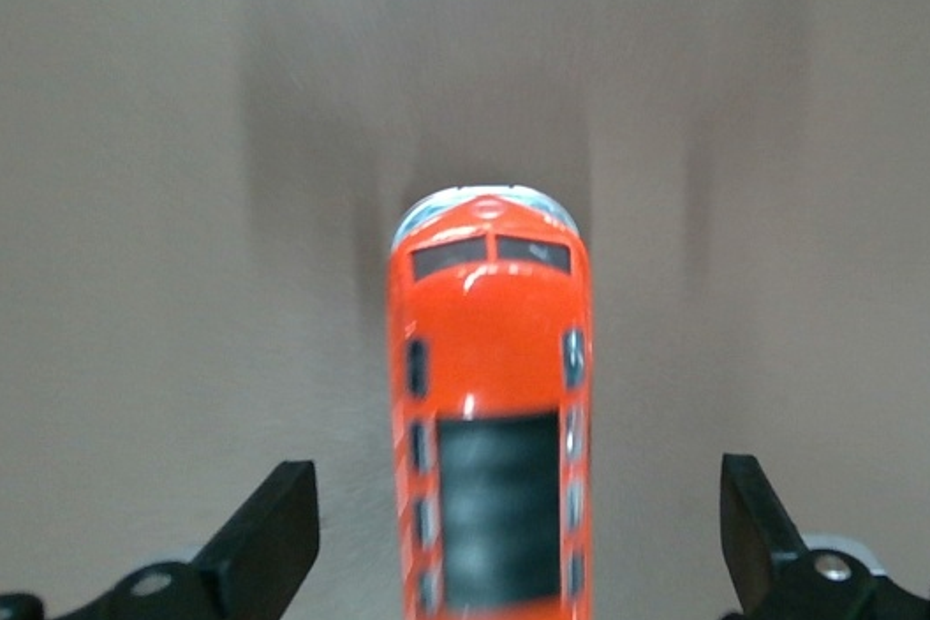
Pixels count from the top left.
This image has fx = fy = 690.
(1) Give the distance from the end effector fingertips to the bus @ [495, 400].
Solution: about 0.029 meters
